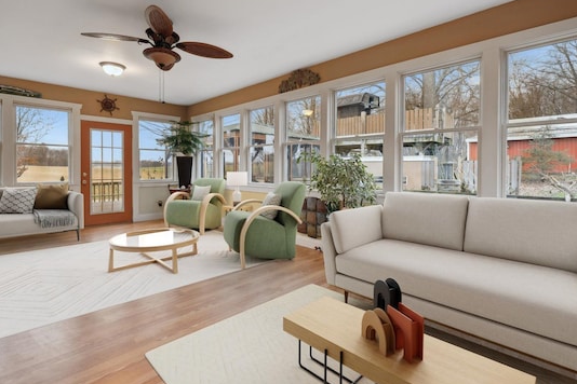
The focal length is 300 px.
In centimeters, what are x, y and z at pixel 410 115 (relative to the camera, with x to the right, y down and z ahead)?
(141, -89, 355)

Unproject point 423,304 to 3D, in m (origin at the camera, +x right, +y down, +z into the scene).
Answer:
(0.86, 0.72, 1.97)

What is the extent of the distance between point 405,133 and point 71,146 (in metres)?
5.74

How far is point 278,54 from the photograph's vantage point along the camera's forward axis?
3915 millimetres

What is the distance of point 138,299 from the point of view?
8.18 ft

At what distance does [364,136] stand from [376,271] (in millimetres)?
2211

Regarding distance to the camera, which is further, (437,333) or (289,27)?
(289,27)

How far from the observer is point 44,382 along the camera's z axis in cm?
151

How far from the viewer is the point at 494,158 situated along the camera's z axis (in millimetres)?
2916

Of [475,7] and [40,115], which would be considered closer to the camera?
[475,7]

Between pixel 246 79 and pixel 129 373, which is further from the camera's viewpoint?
pixel 246 79

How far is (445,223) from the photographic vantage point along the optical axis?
248 centimetres

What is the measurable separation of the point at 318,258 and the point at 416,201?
1490mm

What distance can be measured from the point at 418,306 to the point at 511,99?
224cm

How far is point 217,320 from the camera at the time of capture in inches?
85.9

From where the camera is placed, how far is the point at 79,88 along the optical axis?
17.7 ft

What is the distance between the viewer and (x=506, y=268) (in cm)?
199

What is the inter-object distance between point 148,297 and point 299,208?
185 centimetres

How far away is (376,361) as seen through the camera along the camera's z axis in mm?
1157

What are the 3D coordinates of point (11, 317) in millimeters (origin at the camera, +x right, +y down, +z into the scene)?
(-2057, 932, 2143)

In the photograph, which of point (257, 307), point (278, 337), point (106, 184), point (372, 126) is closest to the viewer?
point (278, 337)

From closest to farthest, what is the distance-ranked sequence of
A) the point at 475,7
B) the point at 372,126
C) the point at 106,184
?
the point at 475,7 → the point at 372,126 → the point at 106,184

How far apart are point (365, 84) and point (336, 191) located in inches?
57.6
